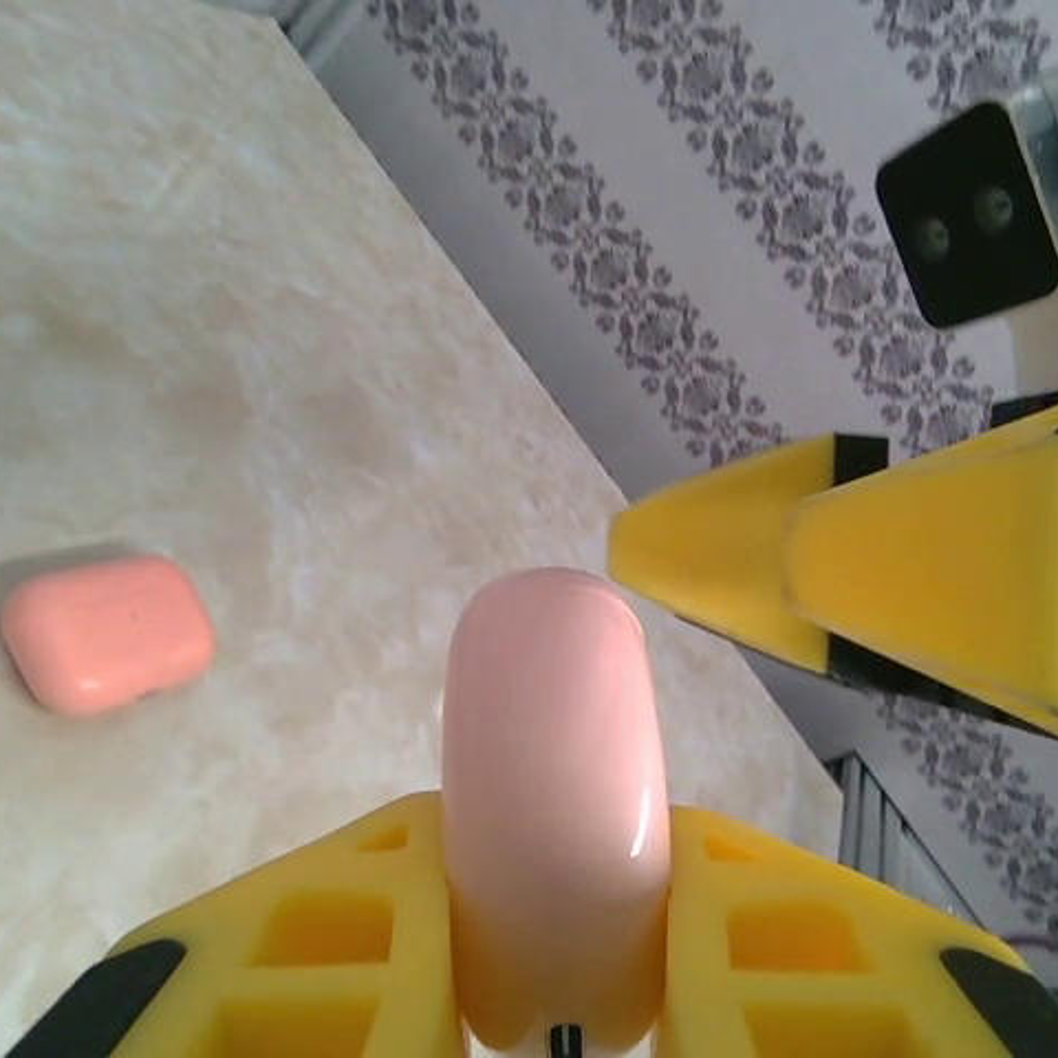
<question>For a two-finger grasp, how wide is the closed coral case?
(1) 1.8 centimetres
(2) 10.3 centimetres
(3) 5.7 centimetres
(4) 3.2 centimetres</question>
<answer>(3) 5.7 centimetres</answer>
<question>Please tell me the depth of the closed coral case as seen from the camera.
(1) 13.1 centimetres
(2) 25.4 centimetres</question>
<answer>(2) 25.4 centimetres</answer>
